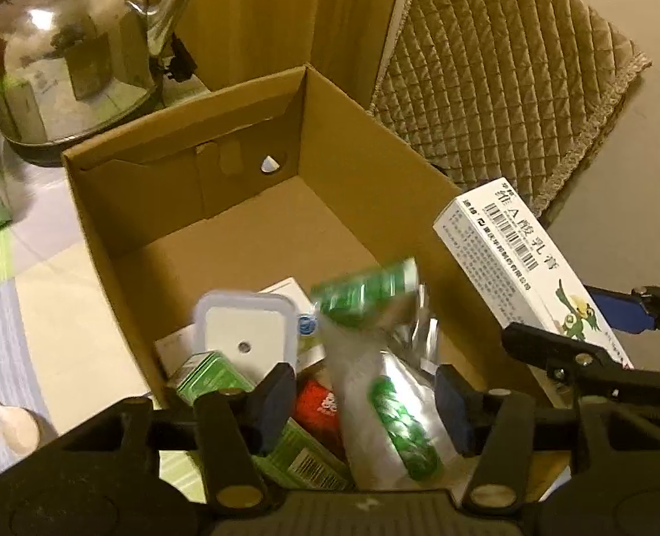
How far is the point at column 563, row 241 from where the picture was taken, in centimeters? 73.8
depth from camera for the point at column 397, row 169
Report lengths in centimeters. 30.6
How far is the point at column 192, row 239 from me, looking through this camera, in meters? 0.379
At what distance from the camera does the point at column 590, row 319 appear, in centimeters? 18.0
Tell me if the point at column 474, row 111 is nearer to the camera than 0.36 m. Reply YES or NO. NO
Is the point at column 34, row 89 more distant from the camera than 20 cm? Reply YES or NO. YES
